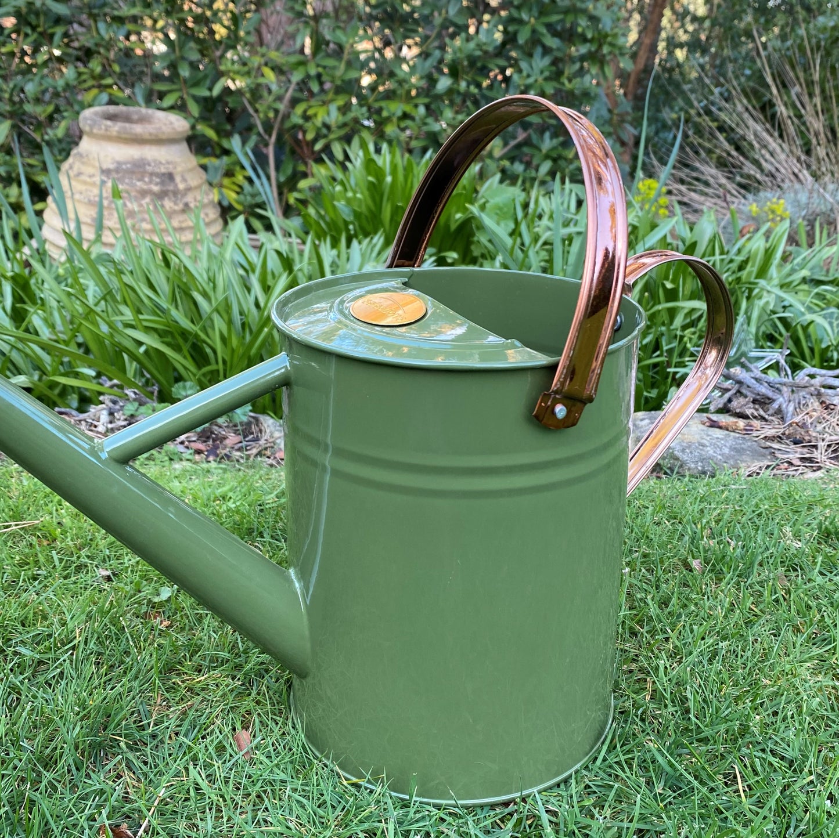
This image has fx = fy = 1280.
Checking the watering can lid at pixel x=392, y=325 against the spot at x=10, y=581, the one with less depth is the watering can lid at pixel x=392, y=325.
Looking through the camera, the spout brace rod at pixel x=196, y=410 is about 700mm away.
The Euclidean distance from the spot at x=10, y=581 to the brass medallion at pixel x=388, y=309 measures 386mm.
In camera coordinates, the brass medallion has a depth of 735mm.
